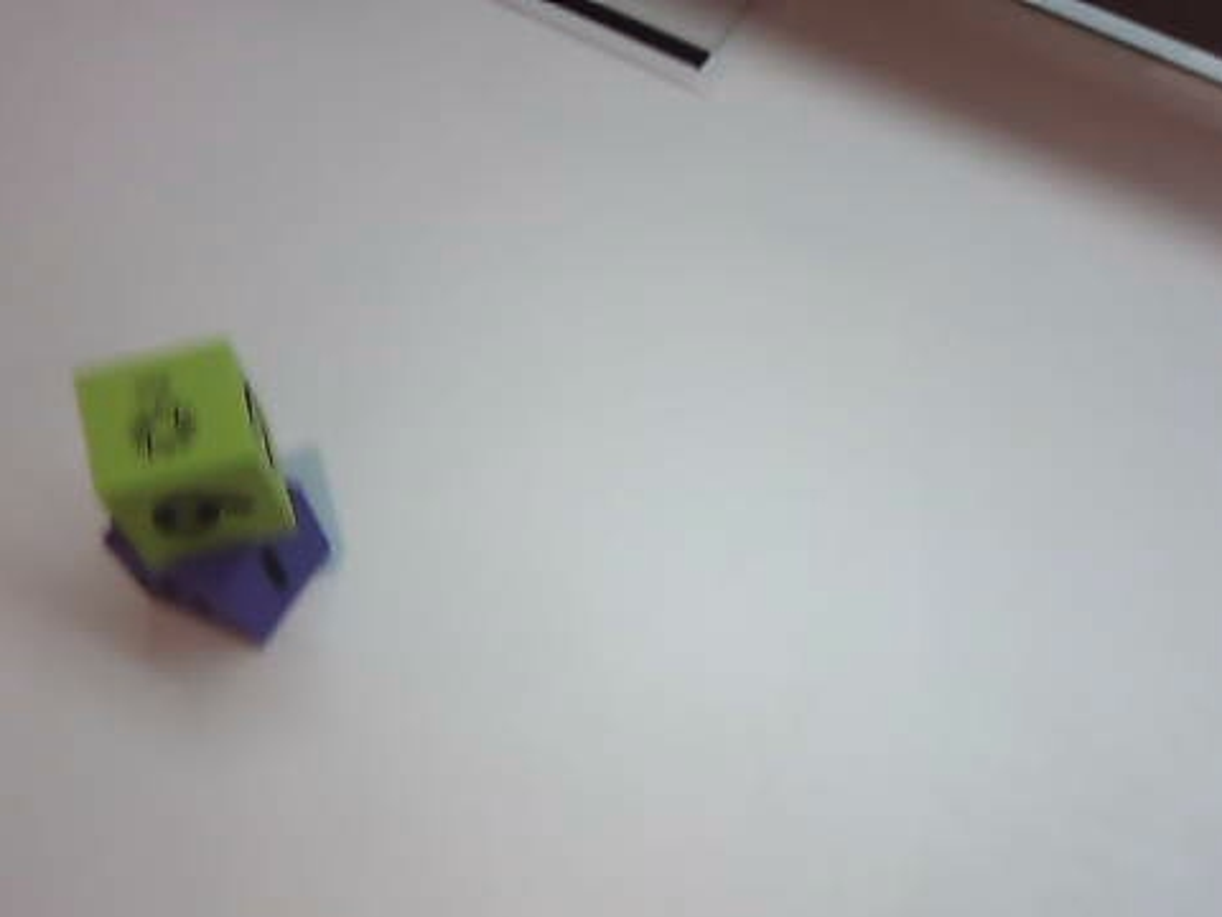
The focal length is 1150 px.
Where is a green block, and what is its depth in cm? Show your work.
Position in the image: (184, 469)
Edges: (157, 353), (207, 548)
Apparent span = √((207 − 157)² + (548 − 353)²) = 201 px
True span ≈ 6.7 cm
Distance = focal length × true span ÷ apparent span = 1150 × 6.7 ÷ 201 = 38.3 cm
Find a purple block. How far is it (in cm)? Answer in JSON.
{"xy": [240, 587], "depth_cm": 41.5}
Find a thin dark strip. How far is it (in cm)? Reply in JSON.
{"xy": [653, 36], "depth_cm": 61.2}
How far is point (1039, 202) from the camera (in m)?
0.578
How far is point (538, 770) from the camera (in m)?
0.437
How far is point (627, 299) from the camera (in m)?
0.537
